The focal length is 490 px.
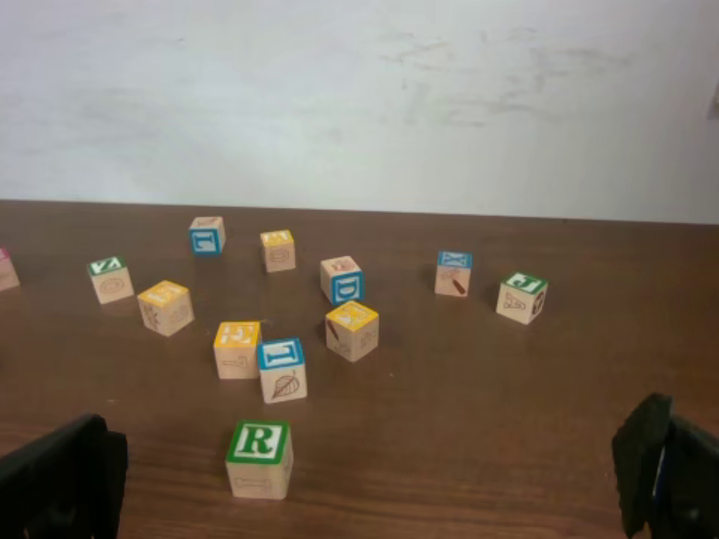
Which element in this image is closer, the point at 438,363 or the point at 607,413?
the point at 607,413

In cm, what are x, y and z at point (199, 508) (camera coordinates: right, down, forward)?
(-8.9, 13.3, 26.7)

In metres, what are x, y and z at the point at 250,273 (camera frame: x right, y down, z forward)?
(-0.111, 0.004, 0.493)

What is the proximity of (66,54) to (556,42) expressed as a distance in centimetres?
55.6

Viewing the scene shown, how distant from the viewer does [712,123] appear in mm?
543

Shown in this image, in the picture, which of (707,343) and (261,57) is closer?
(707,343)

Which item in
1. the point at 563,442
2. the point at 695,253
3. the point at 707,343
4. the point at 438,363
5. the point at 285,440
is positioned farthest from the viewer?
the point at 695,253

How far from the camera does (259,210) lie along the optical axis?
63.6cm

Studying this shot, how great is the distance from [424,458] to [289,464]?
0.082 metres

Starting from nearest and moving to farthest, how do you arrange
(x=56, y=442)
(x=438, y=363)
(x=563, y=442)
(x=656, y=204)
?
1. (x=56, y=442)
2. (x=563, y=442)
3. (x=438, y=363)
4. (x=656, y=204)

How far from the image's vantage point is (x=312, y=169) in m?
0.610

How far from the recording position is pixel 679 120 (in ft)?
1.787

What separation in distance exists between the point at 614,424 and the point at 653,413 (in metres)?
0.273

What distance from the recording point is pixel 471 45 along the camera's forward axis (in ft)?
1.718

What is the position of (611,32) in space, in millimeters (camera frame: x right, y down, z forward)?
(262, -247, 505)

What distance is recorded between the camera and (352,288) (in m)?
0.440

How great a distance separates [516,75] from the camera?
0.535 metres

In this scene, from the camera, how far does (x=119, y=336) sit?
400 millimetres

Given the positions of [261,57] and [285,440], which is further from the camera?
[261,57]

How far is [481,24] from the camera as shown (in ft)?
1.680

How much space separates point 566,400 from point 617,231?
12.78 inches

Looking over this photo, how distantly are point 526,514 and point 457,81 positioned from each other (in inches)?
17.41

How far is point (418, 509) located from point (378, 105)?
0.438m
